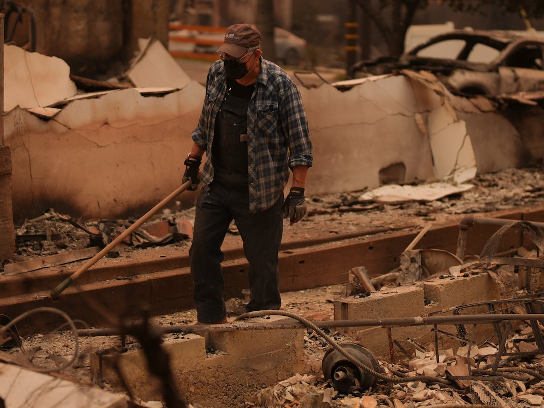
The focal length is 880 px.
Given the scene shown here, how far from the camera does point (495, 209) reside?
359 inches

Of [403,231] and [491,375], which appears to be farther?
[403,231]

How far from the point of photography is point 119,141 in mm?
8215

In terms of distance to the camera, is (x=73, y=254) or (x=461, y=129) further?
(x=461, y=129)

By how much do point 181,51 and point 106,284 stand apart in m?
20.8

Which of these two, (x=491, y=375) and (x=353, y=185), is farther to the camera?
(x=353, y=185)

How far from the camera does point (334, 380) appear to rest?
5.01 metres

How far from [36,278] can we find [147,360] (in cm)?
423

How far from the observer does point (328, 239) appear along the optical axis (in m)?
7.89

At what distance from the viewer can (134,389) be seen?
15.6 ft

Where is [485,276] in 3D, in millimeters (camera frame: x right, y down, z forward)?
(1560, 533, 6438)

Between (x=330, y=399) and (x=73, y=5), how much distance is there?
7.89 m

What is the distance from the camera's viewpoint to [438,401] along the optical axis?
4982 millimetres

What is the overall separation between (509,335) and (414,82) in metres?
4.88

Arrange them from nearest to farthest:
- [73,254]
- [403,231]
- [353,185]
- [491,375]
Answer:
1. [491,375]
2. [73,254]
3. [403,231]
4. [353,185]

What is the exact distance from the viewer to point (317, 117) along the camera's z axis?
9.59 m

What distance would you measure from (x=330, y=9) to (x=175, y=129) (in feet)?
105

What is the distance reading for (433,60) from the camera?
12428 mm

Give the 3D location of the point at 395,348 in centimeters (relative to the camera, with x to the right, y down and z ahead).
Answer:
(85, 100, 606)

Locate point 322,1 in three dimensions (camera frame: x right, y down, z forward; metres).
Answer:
(2.24, -9.03, 39.17)

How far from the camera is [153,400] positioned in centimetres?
481

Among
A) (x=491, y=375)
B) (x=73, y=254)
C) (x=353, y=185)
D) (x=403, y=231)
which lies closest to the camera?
(x=491, y=375)

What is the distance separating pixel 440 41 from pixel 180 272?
25.4 ft
